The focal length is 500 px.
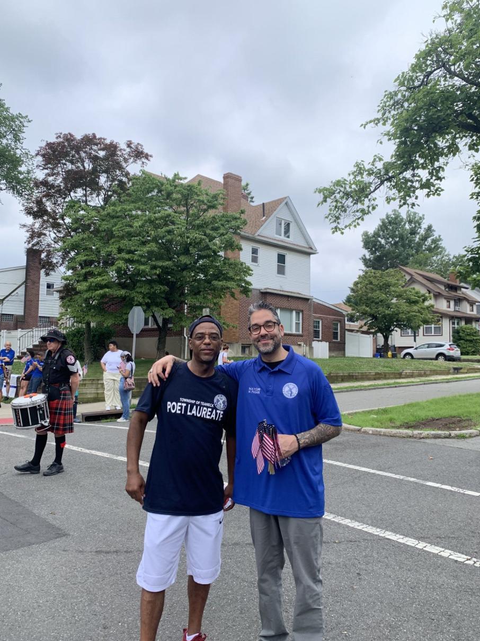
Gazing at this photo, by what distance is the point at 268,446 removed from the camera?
2.59m

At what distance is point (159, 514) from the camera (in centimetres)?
264

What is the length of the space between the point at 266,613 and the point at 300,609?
234 millimetres

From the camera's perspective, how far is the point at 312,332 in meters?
31.9

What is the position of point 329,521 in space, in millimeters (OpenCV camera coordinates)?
(900, 2013, 4986)

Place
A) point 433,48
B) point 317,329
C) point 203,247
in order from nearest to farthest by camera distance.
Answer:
point 433,48 < point 203,247 < point 317,329

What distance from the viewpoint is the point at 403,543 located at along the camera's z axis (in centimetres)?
442

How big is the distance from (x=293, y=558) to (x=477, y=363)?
39250 millimetres

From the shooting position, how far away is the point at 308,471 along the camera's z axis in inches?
103

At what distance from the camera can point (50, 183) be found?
2379 cm

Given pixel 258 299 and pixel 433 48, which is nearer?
pixel 433 48

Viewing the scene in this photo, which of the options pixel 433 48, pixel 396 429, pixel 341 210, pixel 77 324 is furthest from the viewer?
pixel 77 324

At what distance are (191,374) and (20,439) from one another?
8283 mm

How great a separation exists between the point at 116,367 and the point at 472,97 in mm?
11809

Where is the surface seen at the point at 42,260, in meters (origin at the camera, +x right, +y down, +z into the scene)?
(-9.60, -2.93, 24.10)

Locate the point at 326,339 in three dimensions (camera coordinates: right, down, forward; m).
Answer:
(6.38, 1.41, 36.69)

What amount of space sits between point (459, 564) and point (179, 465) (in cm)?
275

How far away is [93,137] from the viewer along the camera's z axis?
23.5 m

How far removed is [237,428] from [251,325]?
591mm

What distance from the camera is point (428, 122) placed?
1360cm

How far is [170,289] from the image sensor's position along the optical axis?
69.4 feet

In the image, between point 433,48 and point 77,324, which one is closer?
point 433,48

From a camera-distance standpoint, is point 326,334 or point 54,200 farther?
point 326,334
